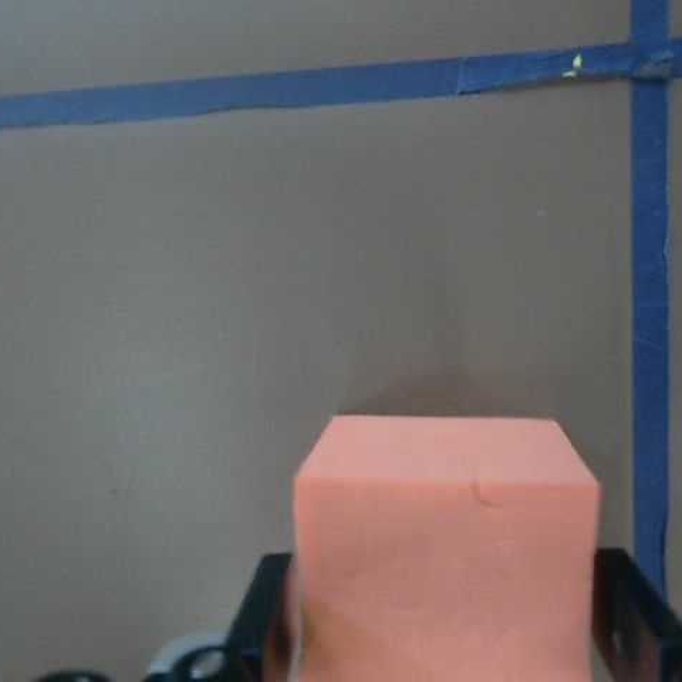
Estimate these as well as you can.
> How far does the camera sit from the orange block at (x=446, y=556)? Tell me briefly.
Looks like 5.1 inches.
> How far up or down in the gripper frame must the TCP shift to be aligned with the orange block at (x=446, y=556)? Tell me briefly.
0.8 inches up relative to the gripper axis.
